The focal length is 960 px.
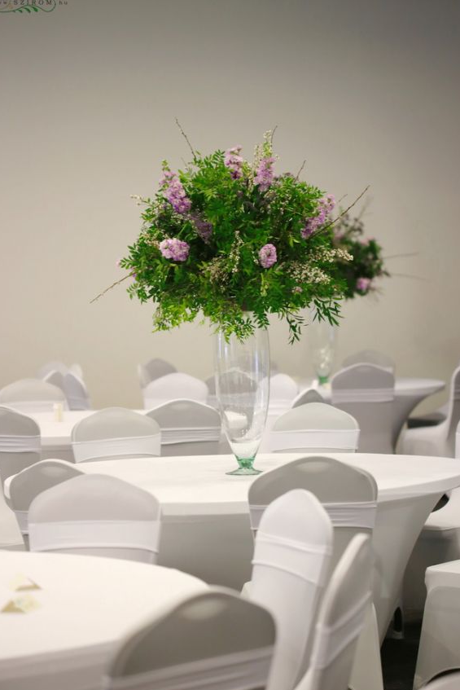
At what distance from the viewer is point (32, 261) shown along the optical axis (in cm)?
958

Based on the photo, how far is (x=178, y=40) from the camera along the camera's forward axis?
31.7 ft

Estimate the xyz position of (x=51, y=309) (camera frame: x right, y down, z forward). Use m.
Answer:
(-1.77, -0.35, 9.58)

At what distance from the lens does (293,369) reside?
979 centimetres

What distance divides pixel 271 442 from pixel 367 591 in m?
2.41

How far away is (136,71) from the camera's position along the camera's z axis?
9.63m

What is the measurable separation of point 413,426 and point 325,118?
10.6 feet

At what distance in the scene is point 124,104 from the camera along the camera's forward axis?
962 centimetres

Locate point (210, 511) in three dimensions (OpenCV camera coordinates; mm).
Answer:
(-60, 511, 2963)

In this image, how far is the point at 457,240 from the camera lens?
9.84 metres

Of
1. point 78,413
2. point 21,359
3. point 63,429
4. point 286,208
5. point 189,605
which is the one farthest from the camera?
point 21,359

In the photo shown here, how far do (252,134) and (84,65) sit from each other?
181 cm

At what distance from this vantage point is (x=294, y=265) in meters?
3.28

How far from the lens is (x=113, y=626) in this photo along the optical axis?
6.19ft

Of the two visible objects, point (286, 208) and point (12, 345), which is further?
point (12, 345)

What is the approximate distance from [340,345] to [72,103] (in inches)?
142

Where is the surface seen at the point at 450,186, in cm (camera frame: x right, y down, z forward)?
(225, -161, 985)

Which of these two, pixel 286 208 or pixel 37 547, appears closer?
pixel 37 547

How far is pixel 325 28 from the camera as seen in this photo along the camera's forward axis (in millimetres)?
9743

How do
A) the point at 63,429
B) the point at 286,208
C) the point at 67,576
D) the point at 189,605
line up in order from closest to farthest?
the point at 189,605, the point at 67,576, the point at 286,208, the point at 63,429

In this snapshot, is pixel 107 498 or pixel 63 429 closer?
pixel 107 498

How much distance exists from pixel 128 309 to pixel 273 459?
5.85 meters

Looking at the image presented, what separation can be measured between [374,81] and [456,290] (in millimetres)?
2277
